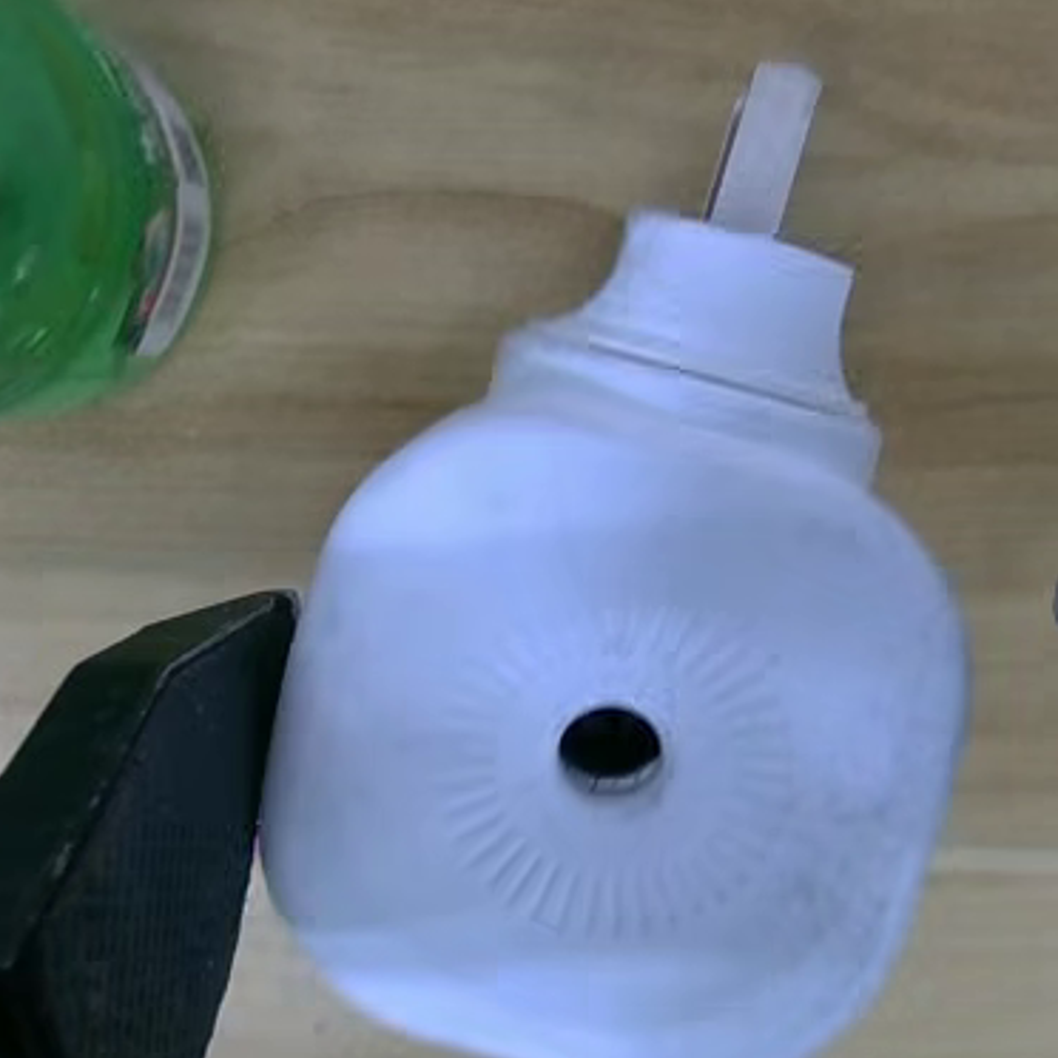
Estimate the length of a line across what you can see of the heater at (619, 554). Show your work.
Real size: about 5.0 cm
Endpoints: (359, 487), (965, 644)
Size in the image = sqrt((965 - 359)^2 + (644 - 487)^2) = 626 px
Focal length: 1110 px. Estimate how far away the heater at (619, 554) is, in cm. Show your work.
Depth = focal length * real size / size in the image = 1110 * 5.0 / 626 = 8.9 cm
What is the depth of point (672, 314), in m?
0.094
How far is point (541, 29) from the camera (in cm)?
11.7
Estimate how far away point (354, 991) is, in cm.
8.8
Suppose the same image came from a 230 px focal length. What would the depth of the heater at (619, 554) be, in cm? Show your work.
Depth = focal length * real size / size in the image = 230 * 5.0 / 626 = 1.8 cm
